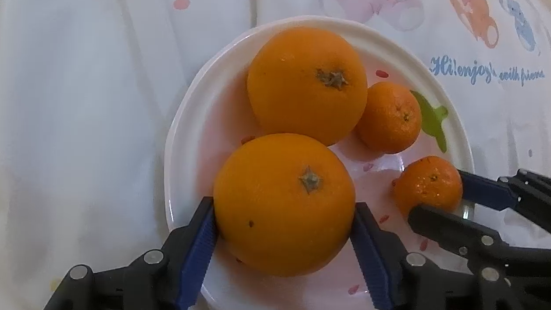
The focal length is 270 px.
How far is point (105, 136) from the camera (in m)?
0.113
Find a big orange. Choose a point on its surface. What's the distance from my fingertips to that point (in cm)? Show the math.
Where the fingertips would meet: at (282, 207), depth ≈ 13.1 cm
Big orange: at (282, 193), depth ≈ 9.5 cm
Forward = object depth - fingertip depth = 9.5 - 13.1 = -3.6 cm
Right of the fingertips ≈ 0.0 cm
Down from the fingertips ≈ -1.5 cm
Straight-line distance = √(forward² + right² + down²) = √((-3.6)² + 0.0² + (-1.5)²) = 3.9 cm
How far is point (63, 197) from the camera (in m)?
0.095
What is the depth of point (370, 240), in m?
0.088
